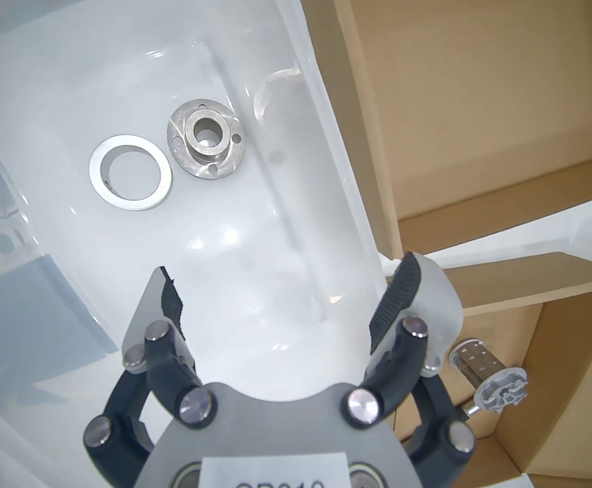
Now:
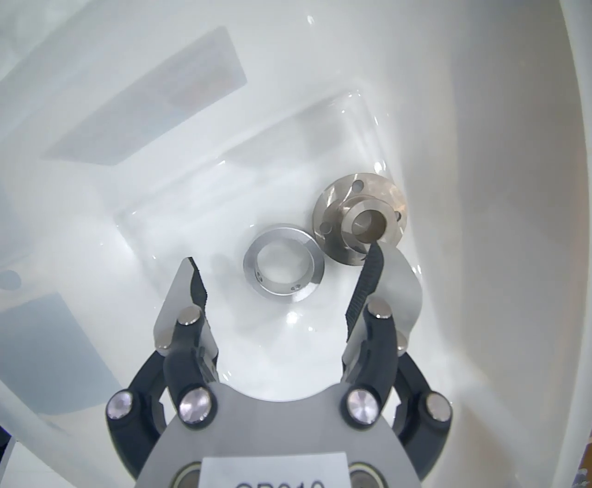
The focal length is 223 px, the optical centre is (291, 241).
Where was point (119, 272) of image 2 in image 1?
[65, 176]
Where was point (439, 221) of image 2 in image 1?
[311, 106]
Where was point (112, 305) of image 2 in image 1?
[63, 207]
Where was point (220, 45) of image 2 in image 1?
out of view
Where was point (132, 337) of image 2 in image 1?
[81, 235]
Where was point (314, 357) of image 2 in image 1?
[230, 245]
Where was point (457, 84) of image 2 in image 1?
out of view
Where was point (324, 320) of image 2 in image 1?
[232, 207]
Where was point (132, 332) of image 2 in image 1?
[80, 231]
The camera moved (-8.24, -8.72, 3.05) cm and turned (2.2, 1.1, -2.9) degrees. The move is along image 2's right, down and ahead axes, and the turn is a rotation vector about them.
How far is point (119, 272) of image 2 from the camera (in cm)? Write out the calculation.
Same point in image 1: (65, 176)
Lens distortion: too large to triangulate
Depth by eye: about 16.1 cm
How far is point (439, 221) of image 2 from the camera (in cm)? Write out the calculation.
Same point in image 1: (311, 106)
Lens distortion: small
Corrected for the turn = (311, 106) rotated by (-2.2, -1.1, 2.9) degrees = (313, 119)
Parallax in x = 313 - 439 = -126 px
Pixels from centre = 313 - 291 = 22 px
Depth = (focal length * move right - pixels from centre * move ahead) / parallax = (223 * (-8.24) - 22 * 3.05) / (-126) = (-1837.52 - 67.1) / (-126) = -1904.62 / (-126) = 15.1 cm
